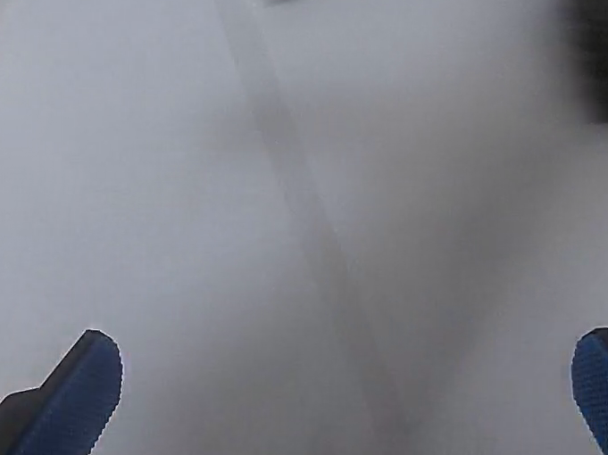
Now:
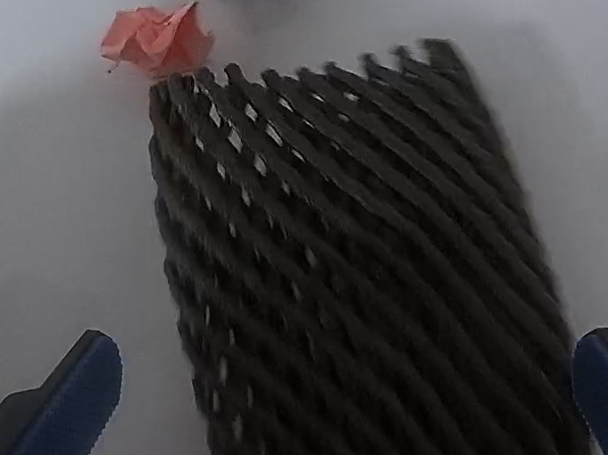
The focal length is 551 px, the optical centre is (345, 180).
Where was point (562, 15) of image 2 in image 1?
out of view
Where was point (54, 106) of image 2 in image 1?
out of view
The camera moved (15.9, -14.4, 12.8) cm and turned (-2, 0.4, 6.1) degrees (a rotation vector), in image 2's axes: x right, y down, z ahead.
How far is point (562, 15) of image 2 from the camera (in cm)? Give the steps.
Same point in image 1: out of view, so can't triangulate
Estimated depth ≈ 19.3 cm
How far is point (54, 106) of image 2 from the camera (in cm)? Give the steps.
Same point in image 1: out of view, so can't triangulate
Estimated depth ≈ 21.8 cm
